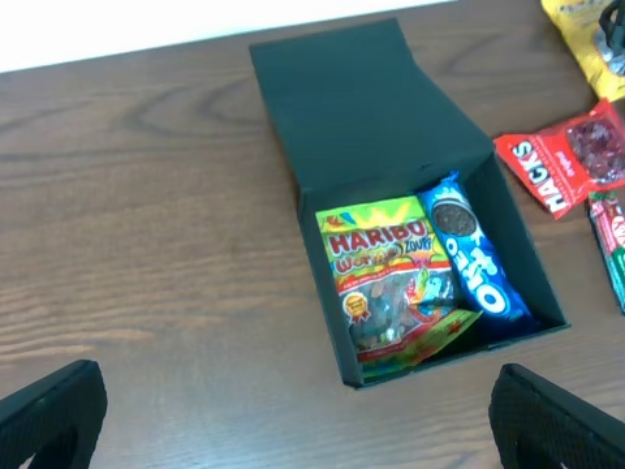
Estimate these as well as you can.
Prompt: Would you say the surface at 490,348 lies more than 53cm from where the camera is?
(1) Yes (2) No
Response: 2

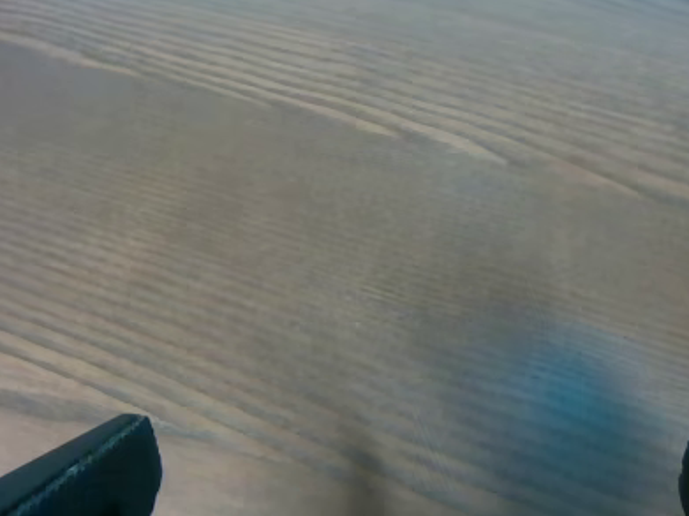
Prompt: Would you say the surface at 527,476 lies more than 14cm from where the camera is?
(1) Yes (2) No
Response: 1

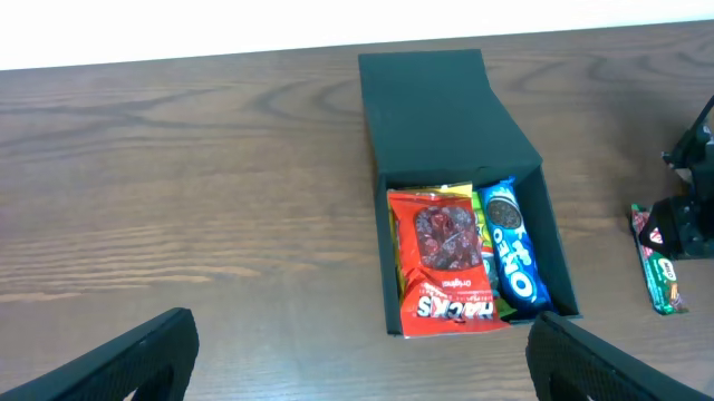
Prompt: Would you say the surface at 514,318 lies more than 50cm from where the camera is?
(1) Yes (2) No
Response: 2

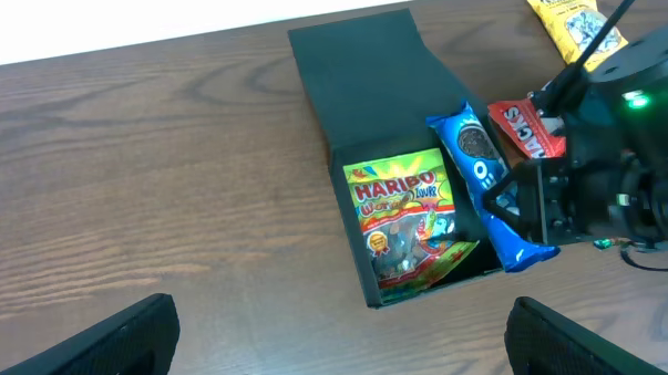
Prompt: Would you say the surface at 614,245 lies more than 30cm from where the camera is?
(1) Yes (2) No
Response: 1

